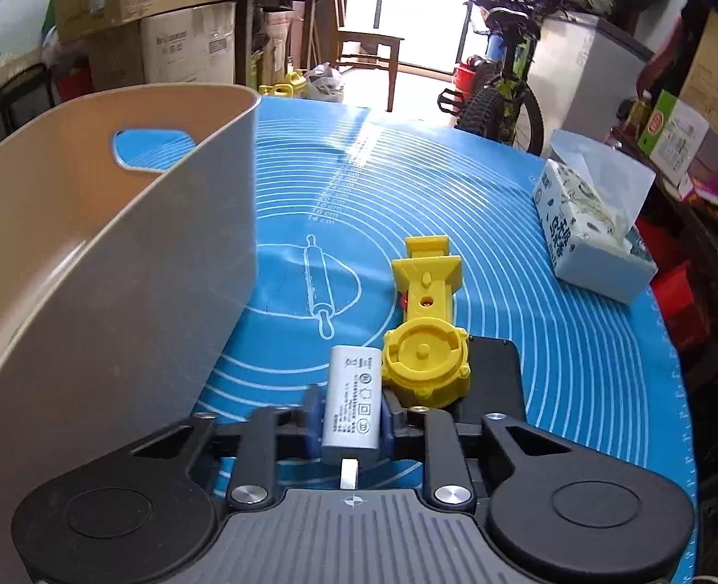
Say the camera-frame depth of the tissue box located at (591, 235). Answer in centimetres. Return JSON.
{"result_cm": 22}
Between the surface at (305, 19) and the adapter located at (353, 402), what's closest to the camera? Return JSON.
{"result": "adapter located at (353, 402)"}
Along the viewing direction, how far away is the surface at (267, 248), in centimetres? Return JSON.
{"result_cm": 24}
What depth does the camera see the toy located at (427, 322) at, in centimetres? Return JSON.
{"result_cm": 17}
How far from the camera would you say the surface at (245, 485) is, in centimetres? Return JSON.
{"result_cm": 6}
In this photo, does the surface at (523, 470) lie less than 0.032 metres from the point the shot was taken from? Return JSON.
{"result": false}
